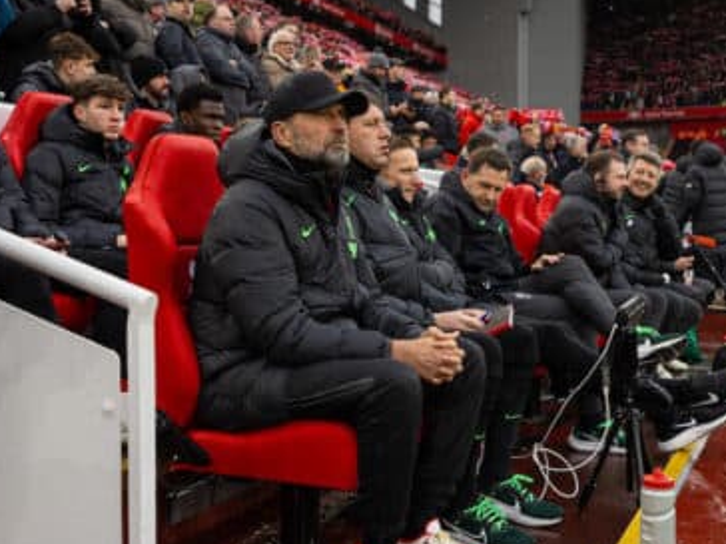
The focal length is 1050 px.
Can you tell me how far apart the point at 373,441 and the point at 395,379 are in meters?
0.16

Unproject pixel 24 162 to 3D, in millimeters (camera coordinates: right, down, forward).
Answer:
(-1311, -426, 4091)

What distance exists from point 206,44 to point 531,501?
3998 millimetres

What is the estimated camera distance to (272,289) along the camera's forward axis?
2630 millimetres

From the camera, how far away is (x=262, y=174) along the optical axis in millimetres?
2769

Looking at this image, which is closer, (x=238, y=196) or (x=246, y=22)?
(x=238, y=196)

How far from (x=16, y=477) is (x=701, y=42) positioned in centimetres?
3645

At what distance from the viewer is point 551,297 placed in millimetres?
4834

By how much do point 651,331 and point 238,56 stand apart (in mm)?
3343

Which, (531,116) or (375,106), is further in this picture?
(531,116)

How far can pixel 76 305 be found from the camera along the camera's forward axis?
3.68 meters

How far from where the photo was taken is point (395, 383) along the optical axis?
254 cm

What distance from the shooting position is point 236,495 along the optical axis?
362cm

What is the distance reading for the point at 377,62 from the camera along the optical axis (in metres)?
8.82

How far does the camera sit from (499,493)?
3.68 meters

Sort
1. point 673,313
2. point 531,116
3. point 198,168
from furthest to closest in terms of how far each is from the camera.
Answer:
point 531,116, point 673,313, point 198,168

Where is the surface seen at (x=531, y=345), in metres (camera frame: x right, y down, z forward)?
(0.55, 0.24, 3.41)

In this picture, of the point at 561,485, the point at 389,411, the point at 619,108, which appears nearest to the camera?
the point at 389,411

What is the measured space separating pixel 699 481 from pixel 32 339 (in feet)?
9.98

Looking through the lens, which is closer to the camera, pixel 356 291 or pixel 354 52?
pixel 356 291

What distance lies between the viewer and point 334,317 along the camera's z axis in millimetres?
2901

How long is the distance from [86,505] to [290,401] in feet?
2.65

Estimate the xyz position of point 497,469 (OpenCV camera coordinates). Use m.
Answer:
(0.44, 0.64, 3.40)
